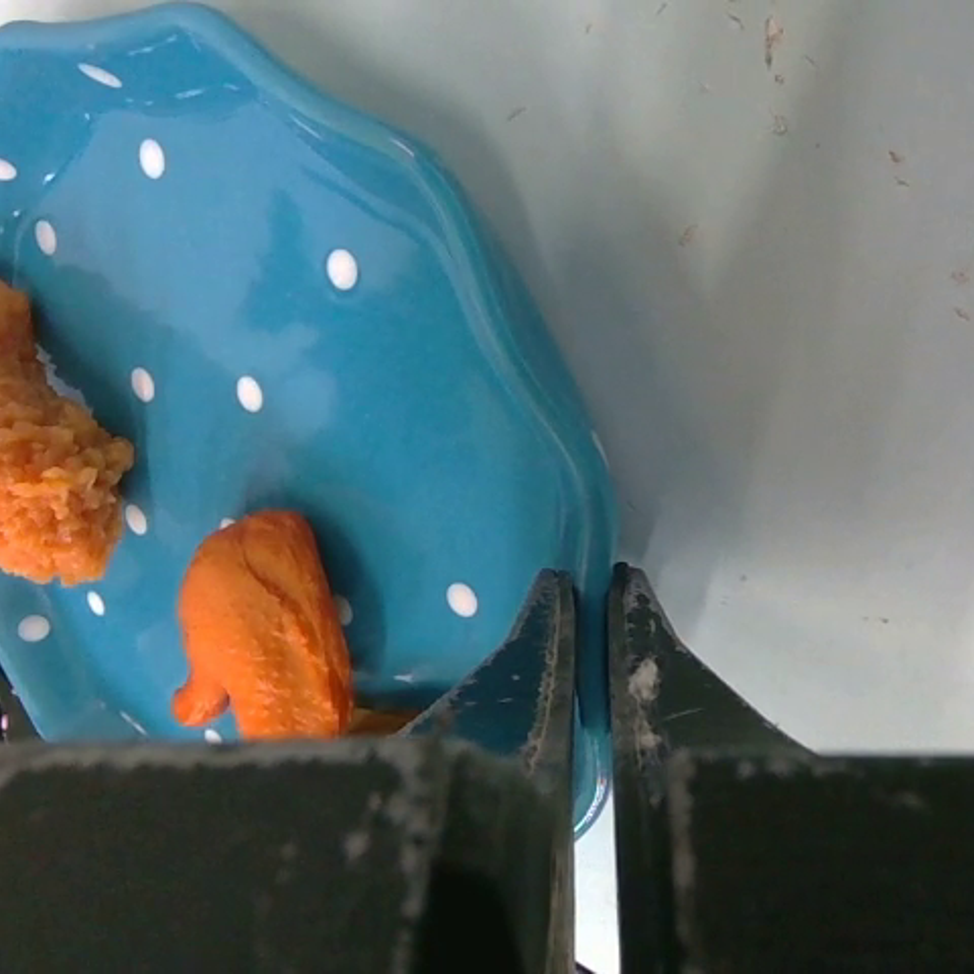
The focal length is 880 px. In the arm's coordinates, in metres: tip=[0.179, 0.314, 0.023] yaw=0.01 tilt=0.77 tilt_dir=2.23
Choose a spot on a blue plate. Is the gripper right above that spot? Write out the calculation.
Blue plate: at (291, 329)
Going straight down, the gripper lands at: (625, 571)
Offset right in the picture ≈ -0.066 m
Offset up in the picture ≈ 0.041 m
Picture right, in the arm's axes = (cos(yaw), sin(yaw)) = (cos(0.01), sin(0.01)) = (1.000, 0.010)
Picture up, in the arm's axes = (-sin(yaw), cos(yaw)) = (-0.010, 1.000)
Move = offset right × picture right + offset up × picture up = -0.066 × (1.000, 0.010) + 0.041 × (-0.010, 1.000) = (-0.066, 0.040) m
Target = tip + move = (0.179, 0.314) + (-0.066, 0.040) = (0.113, 0.354) m
Distance to move = √((-0.066)² + 0.040²) = 0.077 m
Lined up (within 0.02 m)? 0.077 ≥ 0.02, so no
